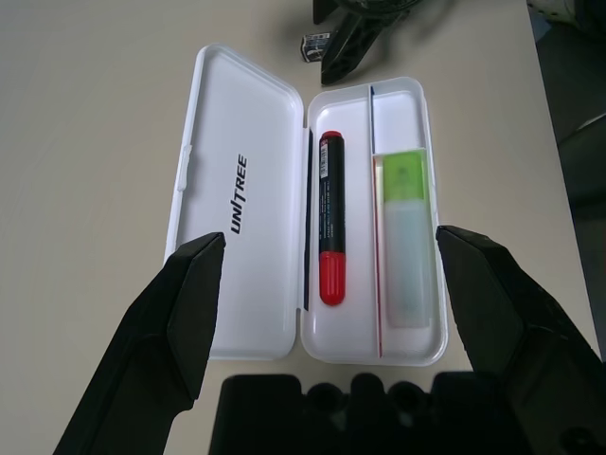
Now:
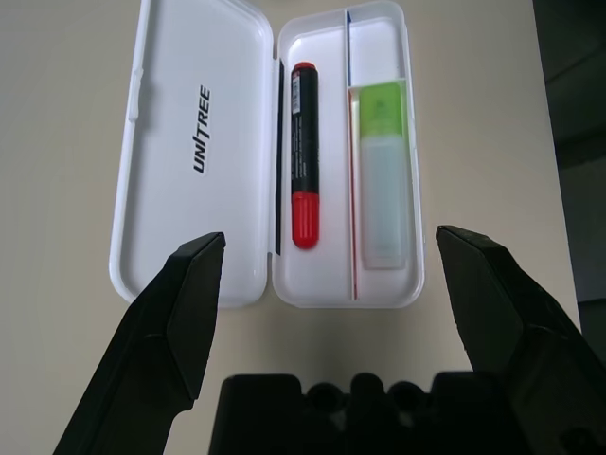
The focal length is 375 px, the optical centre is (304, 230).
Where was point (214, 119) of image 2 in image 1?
[250, 185]
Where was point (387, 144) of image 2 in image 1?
[409, 209]
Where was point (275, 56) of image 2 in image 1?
[304, 125]
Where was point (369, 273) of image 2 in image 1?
[394, 331]
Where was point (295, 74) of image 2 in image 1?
[323, 142]
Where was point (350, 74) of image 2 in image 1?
[374, 142]
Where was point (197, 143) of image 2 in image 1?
[234, 206]
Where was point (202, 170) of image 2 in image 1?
[238, 231]
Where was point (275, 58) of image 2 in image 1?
[304, 127]
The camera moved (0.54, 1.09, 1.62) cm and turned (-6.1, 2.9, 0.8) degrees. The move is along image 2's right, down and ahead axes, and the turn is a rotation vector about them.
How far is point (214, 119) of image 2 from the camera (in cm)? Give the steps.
Match in image 1: (250, 185)
Lens distortion: small
With the camera's turn undone = (250, 185) rotated by (6.1, -2.9, -0.8) degrees = (228, 144)
Parallax in y = 144 − 119 = 25 px
Pixels from centre = 144 − 230 = -86 px
Depth = (focal length × move down − pixels from centre × move ahead) / parallax = (375 × 1.09 − (-86) × 1.62) / 25 = (408.75 − (-139.32)) / 25 = 548.07 / 25 = 21.9 cm
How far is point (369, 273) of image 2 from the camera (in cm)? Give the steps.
Match in image 1: (394, 331)
Lens distortion: small
With the camera's turn undone = (394, 331) rotated by (6.1, -2.9, -0.8) degrees = (373, 287)
Parallax in y = 287 − 273 = 14 px
Pixels from centre = 287 − 230 = 57 px
Depth = (focal length × move down − pixels from centre × move ahead) / parallax = (375 × 1.09 − 57 × 1.62) / 14 = (408.75 − 92.34) / 14 = 316.41 / 14 = 22.6 cm
